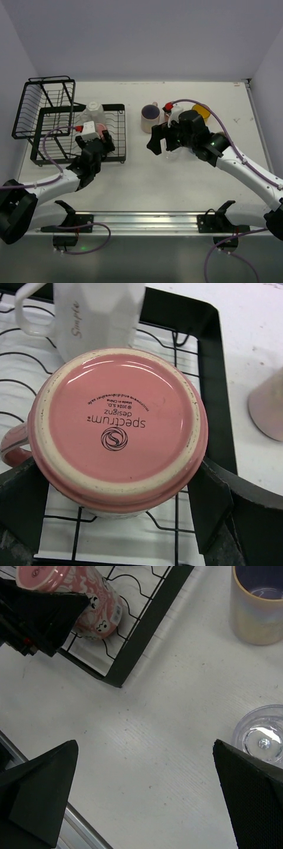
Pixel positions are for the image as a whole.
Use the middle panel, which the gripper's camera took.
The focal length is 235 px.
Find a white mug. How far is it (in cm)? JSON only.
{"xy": [96, 316], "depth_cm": 18.5}
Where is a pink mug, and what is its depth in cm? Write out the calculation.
Location: (117, 415)
Edge pixels: (46, 380), (189, 480)
Size in pixels = √((189 - 46)² + (480 - 380)²) = 174 px
Physical size ≈ 8.0 cm
Depth = focal length · physical size / size in pixels = 235 · 8.0 / 174 = 10.8 cm
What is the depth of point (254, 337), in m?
0.370
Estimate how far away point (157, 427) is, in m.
0.108
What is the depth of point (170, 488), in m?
0.098
